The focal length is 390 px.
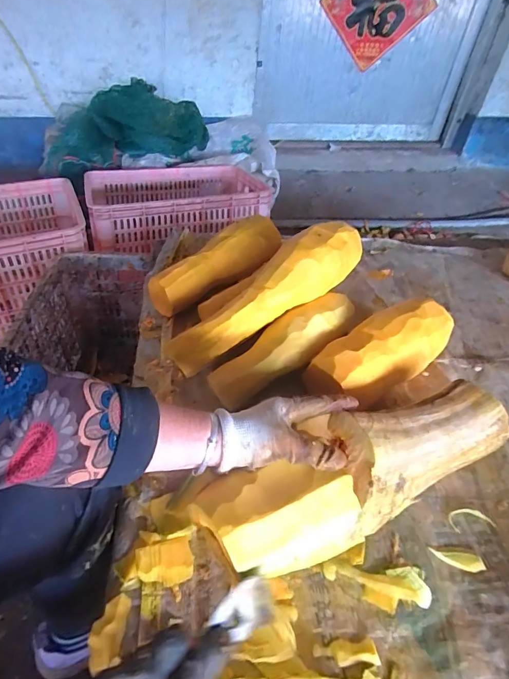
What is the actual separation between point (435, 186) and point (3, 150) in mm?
1948

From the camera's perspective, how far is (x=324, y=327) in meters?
0.596

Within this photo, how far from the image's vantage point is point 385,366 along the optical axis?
55.9cm

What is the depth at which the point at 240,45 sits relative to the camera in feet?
4.499

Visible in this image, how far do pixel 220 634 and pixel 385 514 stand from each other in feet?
0.641

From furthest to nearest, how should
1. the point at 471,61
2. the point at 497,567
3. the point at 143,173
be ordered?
the point at 471,61, the point at 143,173, the point at 497,567

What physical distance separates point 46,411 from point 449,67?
2054mm

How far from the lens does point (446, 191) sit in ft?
5.944

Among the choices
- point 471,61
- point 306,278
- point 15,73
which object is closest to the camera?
point 306,278

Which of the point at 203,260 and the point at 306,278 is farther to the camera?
the point at 203,260

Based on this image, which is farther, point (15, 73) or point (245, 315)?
point (15, 73)

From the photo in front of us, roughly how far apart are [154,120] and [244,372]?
1084 millimetres

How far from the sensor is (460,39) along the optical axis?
1.574 meters

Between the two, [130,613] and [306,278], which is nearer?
[130,613]

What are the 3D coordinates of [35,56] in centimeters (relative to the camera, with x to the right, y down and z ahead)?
(-83.4, -108.0, 132.0)

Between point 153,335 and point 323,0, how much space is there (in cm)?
154.5

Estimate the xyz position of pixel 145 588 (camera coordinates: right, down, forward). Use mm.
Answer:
(-113, 248, 415)

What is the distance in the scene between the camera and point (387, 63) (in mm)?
1619

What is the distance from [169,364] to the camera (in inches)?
24.27

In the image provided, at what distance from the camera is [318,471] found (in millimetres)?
399

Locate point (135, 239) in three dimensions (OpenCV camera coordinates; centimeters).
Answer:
(-31.8, -26.9, 99.7)

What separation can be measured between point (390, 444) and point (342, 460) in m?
0.071

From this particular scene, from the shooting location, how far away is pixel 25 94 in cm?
139.8
